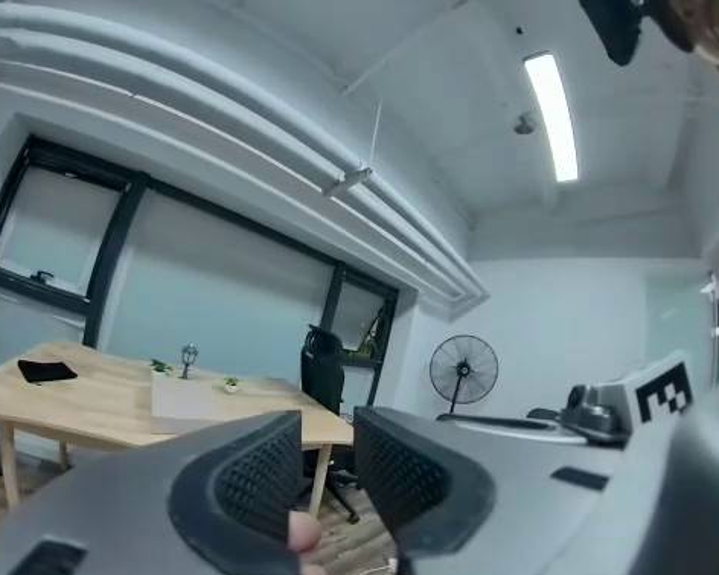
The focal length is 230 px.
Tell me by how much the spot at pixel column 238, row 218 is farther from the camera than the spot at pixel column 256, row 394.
452 millimeters
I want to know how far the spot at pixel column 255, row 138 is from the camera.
958 millimeters
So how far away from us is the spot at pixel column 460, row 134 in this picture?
2015 millimeters
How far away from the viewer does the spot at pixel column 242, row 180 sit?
1195 millimeters
